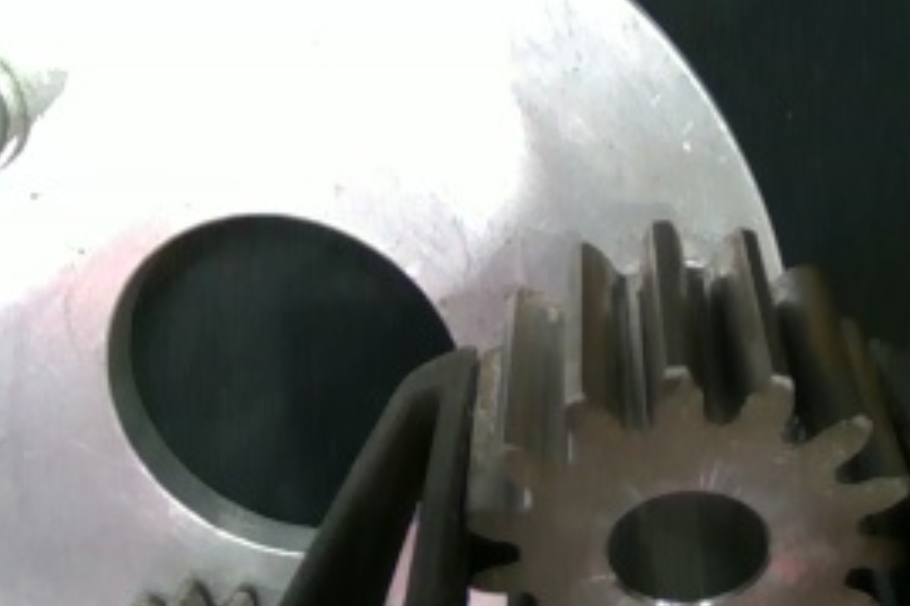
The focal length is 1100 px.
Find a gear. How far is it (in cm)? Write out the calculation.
Pixel: (644, 502)
Opposite edges: (489, 587), (793, 391)
Apparent size = √((793 − 489)² + (587 − 391)²) = 362 px
True size ≈ 3.4 cm
Distance from the camera = focal length × true size ÷ apparent size = 1100 × 3.4 ÷ 362 = 10.3 cm
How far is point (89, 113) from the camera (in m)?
0.140
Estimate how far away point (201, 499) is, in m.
0.167
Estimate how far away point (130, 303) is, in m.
0.154
